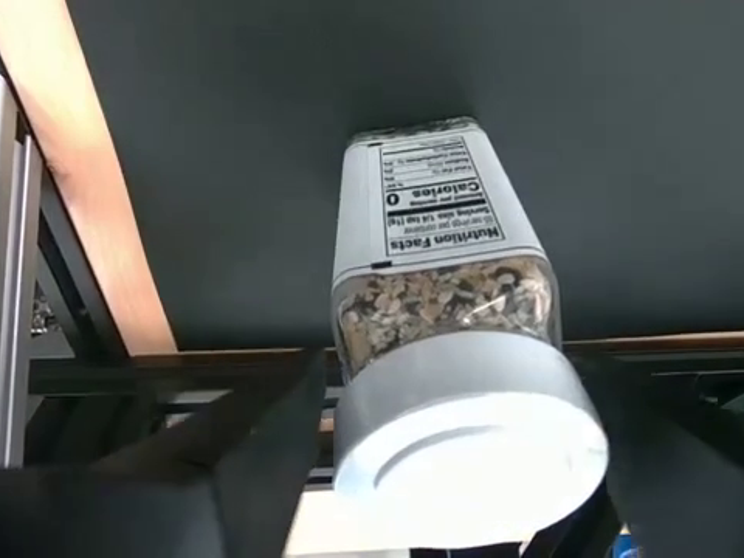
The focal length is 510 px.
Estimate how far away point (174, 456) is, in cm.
6.3
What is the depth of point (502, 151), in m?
0.157
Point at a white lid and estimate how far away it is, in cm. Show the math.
Location: (471, 442)
Endpoints: (337, 439), (605, 439)
Size in pixels = 605 - 337 = 268 px
Physical size ≈ 4.0 cm
Distance from the camera = focal length × physical size / size in pixels = 510 × 4.0 / 268 = 7.6 cm
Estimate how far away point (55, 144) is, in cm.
14.6
